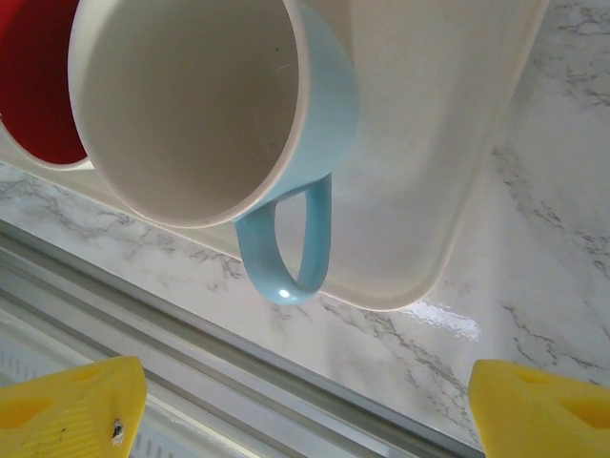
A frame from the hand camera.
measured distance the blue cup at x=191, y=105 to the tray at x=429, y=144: 11.1 cm
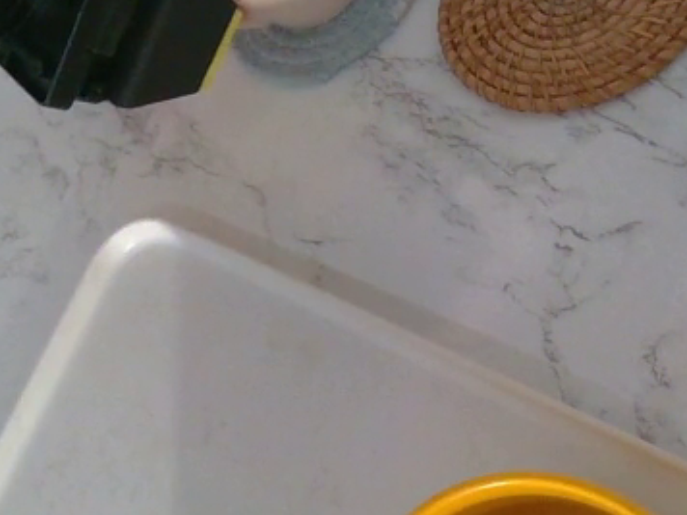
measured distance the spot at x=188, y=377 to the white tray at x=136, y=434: 3.6 cm
